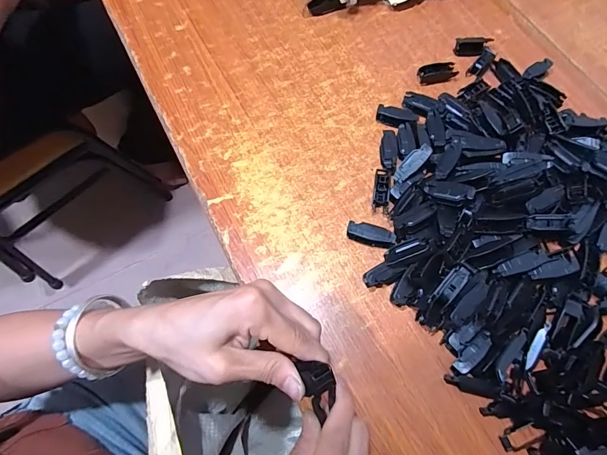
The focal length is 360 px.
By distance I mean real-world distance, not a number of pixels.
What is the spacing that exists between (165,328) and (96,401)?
0.244 meters

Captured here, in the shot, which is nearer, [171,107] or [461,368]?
[461,368]

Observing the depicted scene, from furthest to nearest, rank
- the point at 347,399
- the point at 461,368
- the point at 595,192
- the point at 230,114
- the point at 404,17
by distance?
the point at 404,17
the point at 230,114
the point at 595,192
the point at 461,368
the point at 347,399

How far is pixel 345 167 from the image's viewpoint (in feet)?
1.305

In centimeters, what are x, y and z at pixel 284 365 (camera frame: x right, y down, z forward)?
(-1.1, 8.6, 22.5)

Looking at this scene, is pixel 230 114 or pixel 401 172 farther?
pixel 230 114

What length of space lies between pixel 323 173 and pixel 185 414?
0.961 feet

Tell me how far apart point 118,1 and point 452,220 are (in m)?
0.518

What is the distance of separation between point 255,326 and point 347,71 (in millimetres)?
356

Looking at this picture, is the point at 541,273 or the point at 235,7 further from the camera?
the point at 235,7

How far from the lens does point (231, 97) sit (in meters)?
0.440

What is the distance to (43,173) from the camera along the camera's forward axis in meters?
0.765

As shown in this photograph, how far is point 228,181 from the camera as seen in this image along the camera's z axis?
1.302 feet

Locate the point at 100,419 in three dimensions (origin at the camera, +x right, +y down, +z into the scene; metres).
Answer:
(-0.201, 0.193, 0.381)

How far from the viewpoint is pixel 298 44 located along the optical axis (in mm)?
470

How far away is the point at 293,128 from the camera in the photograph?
0.420 metres

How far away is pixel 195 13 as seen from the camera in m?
0.496

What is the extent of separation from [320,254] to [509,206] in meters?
0.191

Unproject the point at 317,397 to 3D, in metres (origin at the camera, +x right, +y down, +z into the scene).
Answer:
(0.009, 0.103, 0.218)

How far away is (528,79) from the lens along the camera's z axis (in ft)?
1.363

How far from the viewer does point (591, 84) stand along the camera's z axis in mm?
426

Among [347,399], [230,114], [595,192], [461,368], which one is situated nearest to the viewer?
[347,399]

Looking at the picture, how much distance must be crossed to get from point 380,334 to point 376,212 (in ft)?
0.410
